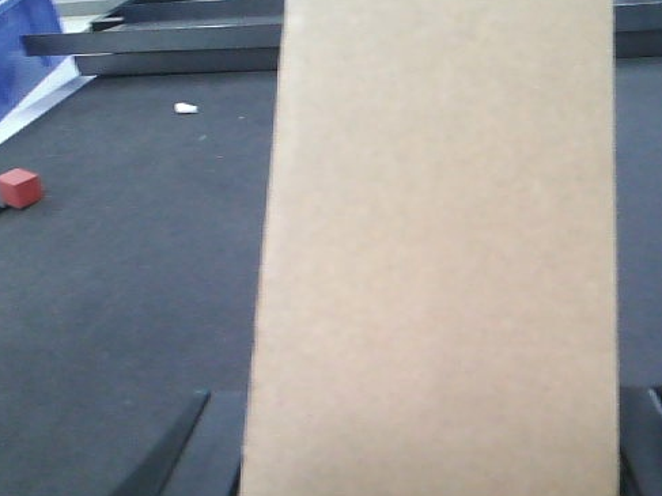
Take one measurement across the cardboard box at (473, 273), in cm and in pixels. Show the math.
True span ≈ 4.9 cm
Edge pixels: (260, 273), (616, 273)
Apparent span = 616 - 260 = 356 px
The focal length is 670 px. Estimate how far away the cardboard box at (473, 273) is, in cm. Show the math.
Distance = focal length · true span / apparent span = 670 · 4.9 / 356 = 9.2 cm
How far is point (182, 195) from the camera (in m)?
0.85
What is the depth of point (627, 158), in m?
0.77
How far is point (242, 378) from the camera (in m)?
0.56
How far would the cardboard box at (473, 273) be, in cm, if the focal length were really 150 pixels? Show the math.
Distance = focal length · true span / apparent span = 150 · 4.9 / 356 = 2.1 cm
